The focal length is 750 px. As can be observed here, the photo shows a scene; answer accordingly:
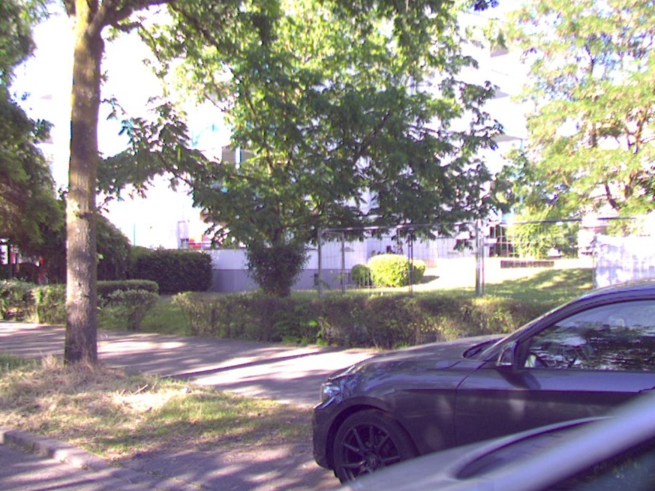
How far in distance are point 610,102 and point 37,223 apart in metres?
19.8

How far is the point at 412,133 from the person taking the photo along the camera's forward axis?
57.9ft

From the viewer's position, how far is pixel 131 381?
8855 mm

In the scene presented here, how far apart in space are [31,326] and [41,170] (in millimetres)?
7931

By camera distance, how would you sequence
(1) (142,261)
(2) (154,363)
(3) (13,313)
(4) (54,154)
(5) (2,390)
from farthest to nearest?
1. (4) (54,154)
2. (1) (142,261)
3. (3) (13,313)
4. (2) (154,363)
5. (5) (2,390)

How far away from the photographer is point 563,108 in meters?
25.8

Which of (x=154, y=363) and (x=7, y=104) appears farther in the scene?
(x=7, y=104)

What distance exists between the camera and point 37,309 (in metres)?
19.3

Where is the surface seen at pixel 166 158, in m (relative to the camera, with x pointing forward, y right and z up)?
(16.72, -3.58, 1.88)

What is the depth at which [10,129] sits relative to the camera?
81.0 ft

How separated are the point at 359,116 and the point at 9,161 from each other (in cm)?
1354

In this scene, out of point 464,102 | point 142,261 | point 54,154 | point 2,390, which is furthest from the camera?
point 54,154

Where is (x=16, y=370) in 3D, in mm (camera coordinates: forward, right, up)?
(10488, -4377, -1720)

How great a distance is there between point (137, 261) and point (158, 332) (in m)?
12.9

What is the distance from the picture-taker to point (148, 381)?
8677 millimetres

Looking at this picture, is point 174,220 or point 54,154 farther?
point 54,154

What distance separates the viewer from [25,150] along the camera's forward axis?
81.9 ft

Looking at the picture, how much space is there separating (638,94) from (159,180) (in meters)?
14.9

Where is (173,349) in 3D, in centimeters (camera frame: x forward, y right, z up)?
(1332, -274, -181)

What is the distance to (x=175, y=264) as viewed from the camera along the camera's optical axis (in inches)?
1172

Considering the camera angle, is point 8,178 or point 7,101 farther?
point 8,178

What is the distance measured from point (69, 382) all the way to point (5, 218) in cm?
1820

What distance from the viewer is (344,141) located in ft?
56.0
